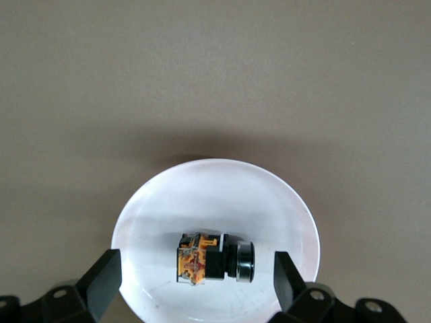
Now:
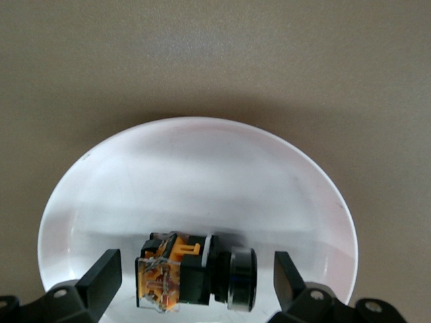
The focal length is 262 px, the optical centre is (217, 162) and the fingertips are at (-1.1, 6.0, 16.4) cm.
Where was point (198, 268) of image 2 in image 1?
[217, 253]
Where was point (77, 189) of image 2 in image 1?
[137, 205]
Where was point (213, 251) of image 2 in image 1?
[226, 242]
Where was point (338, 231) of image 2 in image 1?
[306, 229]
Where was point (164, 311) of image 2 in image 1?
[195, 284]
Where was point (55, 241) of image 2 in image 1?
[121, 239]
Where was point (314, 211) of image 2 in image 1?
[290, 215]
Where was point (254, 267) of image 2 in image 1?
[253, 253]
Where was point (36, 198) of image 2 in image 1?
[111, 206]
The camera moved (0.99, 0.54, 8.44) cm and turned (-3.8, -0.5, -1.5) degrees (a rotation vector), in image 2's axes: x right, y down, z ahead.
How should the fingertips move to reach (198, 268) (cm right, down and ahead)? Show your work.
Same point in image 1: (217, 253)
Lens distortion: small
Without the rotation = (217, 253) rotated by (3.8, 0.5, 1.5) degrees = (217, 234)
Shift in y = 234 − 268 = -34 px
Pixels from centre = 234 − 162 = 72 px
Depth = (focal length × move down − pixels from centre × move ahead) / shift = (262 × 0.54 − 72 × 8.44) / (-34) = (141.48 − 607.68) / (-34) = -466.2 / (-34) = 13.7 cm
Right of the camera = (x − centre x) × depth / focal length = (198 − 217) × 13.7 / 262 = -1.0 cm
Down from the camera = (y − centre y) × depth / focal length = (268 − 162) × 13.7 / 262 = 5.5 cm
Offset = (right, down, depth) − fingertips = (-1.0, 5.5, 13.7) − (-1.1, 6.0, 16.4) = (0.1, -0.5, -2.7) cm
Between the fingers? maybe
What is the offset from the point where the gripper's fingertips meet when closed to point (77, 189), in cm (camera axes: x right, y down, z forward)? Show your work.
Same point in image 1: (137, 205)
Lens distortion: small
Without the rotation = (137, 205) rotated by (3.8, 0.5, 1.5) degrees = (139, 185)
Shift in x = 139 − 77 = 62 px
Pixels from centre = 139 − 217 = -78 px
Depth = (focal length × move right − pixels from centre × move ahead) / shift = (262 × 0.99 − (-78) × 8.44) / 62 = (259.38 − (-658.32)) / 62 = 917.7 / 62 = 14.8 cm
Right of the camera = (x − centre x) × depth / focal length = (77 − 217) × 14.8 / 262 = -7.9 cm
Down from the camera = (y − centre y) × depth / focal length = (189 − 162) × 14.8 / 262 = 1.5 cm
Offset = (right, down, depth) − fingertips = (-7.9, 1.5, 14.8) − (-1.1, 6.0, 16.4) = (-6.8, -4.5, -1.6) cm
Between the fingers? no
